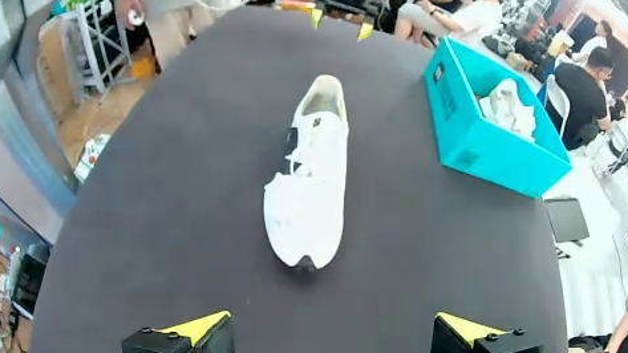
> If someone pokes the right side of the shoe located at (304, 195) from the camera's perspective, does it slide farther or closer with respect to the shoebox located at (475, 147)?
farther
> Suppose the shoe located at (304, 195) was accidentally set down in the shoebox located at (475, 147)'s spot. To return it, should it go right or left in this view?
left
